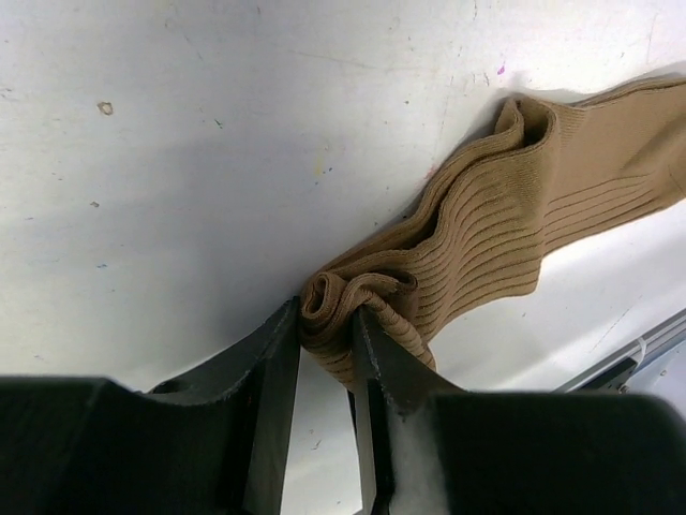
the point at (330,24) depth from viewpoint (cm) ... 10.6
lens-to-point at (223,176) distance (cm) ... 11.3
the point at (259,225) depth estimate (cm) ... 12.7
